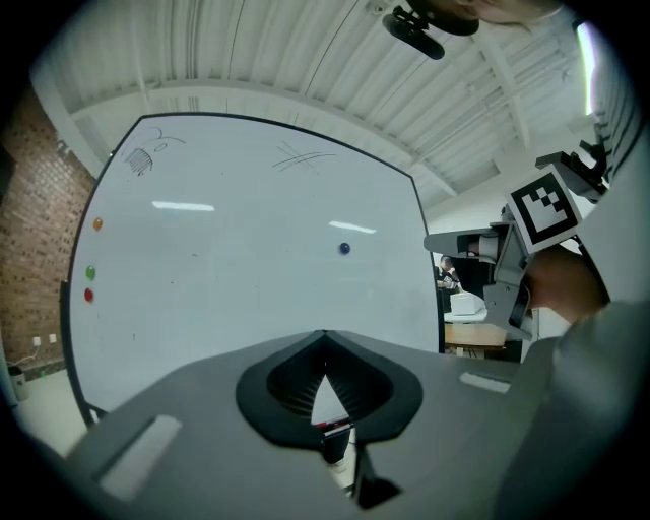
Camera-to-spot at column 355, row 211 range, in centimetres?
45.1
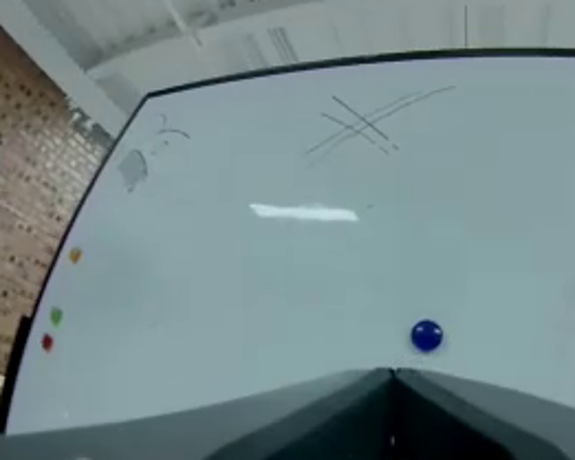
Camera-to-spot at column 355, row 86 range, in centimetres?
49.9
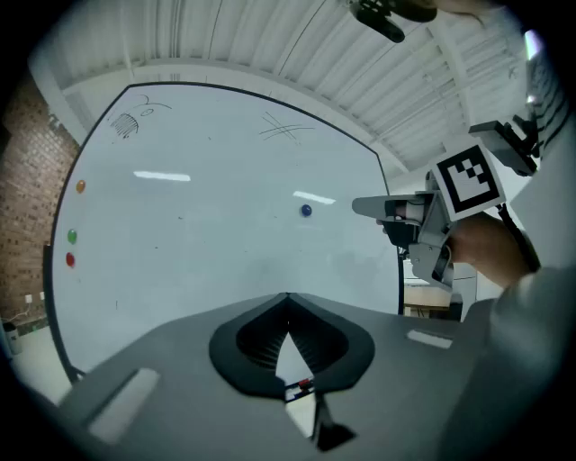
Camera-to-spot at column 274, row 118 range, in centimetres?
36.3
